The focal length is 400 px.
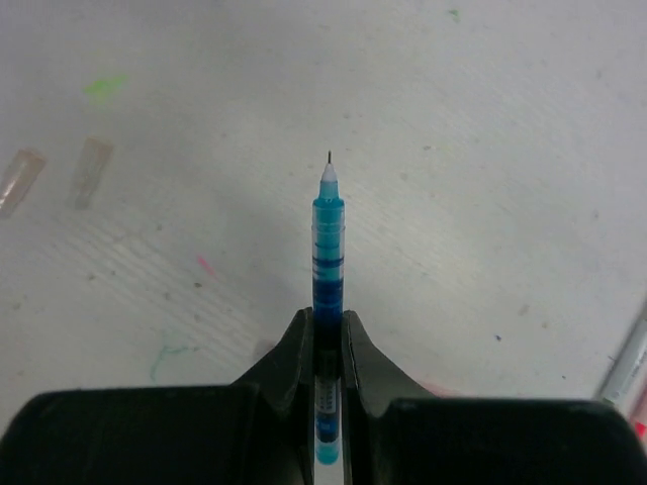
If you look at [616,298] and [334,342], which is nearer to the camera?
[334,342]

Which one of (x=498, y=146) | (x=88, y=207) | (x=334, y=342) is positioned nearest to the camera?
(x=334, y=342)

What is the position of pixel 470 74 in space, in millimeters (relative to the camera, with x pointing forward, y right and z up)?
(203, 72, 90)

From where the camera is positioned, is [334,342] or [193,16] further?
[193,16]

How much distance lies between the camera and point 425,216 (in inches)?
8.02

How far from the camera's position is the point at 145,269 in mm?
190

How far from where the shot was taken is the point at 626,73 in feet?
0.698

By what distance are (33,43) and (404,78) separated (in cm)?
17.5

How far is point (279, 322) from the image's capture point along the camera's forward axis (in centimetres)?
19.8

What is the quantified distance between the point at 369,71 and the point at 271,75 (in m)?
0.049

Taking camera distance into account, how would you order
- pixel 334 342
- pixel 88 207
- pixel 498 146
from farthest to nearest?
pixel 498 146 > pixel 88 207 > pixel 334 342

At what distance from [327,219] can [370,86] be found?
0.369 feet

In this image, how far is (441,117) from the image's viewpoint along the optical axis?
0.203 m

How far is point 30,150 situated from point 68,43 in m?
0.052

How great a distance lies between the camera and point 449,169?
0.670ft

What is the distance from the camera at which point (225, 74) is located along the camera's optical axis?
190mm

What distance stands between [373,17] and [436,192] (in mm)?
93

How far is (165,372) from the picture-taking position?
0.633 ft

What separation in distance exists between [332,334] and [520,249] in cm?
13.4

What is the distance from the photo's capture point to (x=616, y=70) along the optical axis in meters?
0.212

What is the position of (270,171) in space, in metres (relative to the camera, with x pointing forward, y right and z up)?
(0.194, -0.030, 0.038)

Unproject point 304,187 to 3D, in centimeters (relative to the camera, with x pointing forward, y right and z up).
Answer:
(19.6, -1.3, 3.0)

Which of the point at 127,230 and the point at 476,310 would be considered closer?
the point at 127,230
